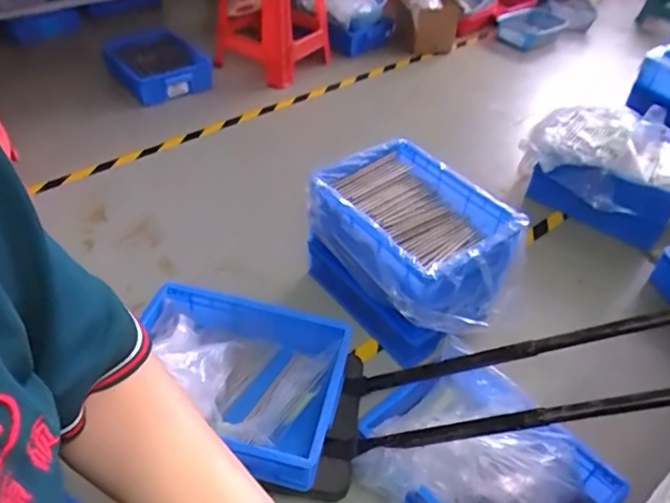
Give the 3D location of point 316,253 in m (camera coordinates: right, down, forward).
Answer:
(-0.046, 0.005, 1.350)

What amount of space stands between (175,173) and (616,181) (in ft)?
4.086

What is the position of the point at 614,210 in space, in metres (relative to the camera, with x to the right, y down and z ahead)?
(0.742, -0.110, 1.440)

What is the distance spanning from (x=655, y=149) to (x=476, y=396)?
0.939 meters

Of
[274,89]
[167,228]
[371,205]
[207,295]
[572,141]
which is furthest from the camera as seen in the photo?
[274,89]

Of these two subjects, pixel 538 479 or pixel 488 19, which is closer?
pixel 538 479

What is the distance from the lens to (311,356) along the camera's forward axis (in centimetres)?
107.2

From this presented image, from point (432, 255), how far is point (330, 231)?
0.229m

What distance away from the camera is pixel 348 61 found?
200.1 cm

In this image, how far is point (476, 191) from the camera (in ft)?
3.910

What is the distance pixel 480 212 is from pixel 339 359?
46.1 cm

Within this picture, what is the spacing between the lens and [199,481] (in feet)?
1.039

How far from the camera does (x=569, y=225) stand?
1529 mm

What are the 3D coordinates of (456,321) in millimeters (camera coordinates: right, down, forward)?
(238, 138, 1060)

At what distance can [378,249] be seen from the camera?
3.669 feet

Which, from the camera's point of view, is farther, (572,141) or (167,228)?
(167,228)

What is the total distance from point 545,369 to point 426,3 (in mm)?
1440

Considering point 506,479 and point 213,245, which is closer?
point 506,479

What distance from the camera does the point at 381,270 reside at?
111.8cm

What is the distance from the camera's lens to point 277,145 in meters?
1.731

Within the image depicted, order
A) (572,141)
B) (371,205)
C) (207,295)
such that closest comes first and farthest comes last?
(207,295) < (371,205) < (572,141)

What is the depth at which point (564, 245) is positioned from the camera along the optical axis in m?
1.525

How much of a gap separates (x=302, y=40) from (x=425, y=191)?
1.061 metres
